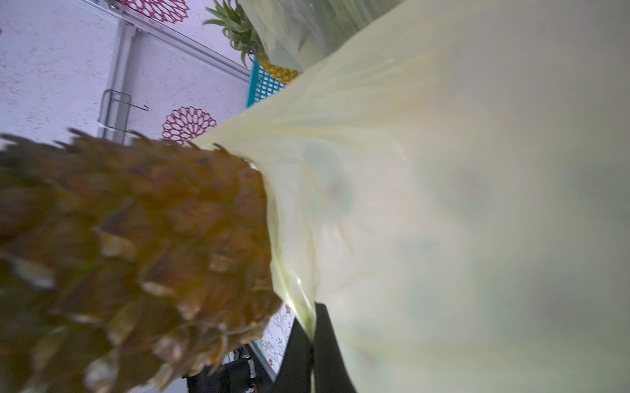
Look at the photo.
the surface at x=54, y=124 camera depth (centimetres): 52.3
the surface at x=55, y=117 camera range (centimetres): 52.3
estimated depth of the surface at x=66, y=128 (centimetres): 53.4
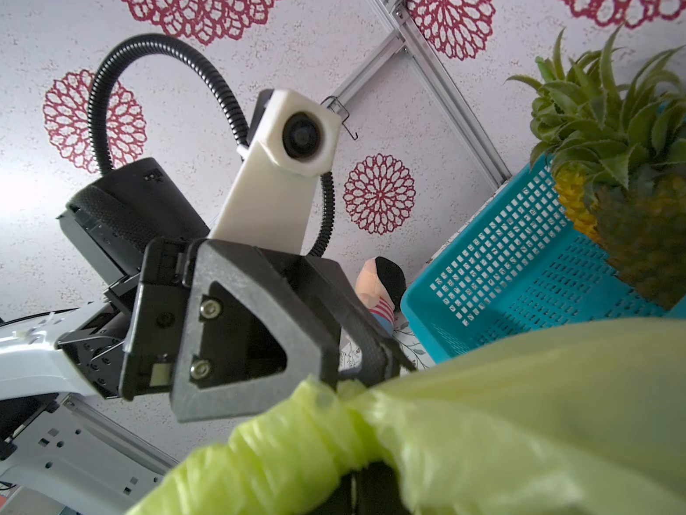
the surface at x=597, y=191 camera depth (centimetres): 23.4
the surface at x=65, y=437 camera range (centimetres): 34.9
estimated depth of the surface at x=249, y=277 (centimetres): 10.6
